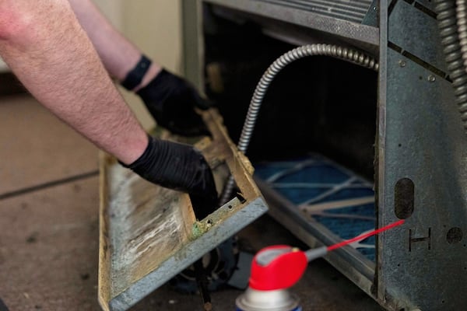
Give your best guess for how wide the flexible metal conduit at 272,74 is. About 0.02 metres.
What width must the gripper clear to close on the black work glove at 179,172? About 0.09 metres.
In terms of depth, which comes first from the camera: the blue pleated air filter or the flexible metal conduit at 272,74? The flexible metal conduit.
please estimate depth for the black work glove at 179,172 About 1.97 metres.
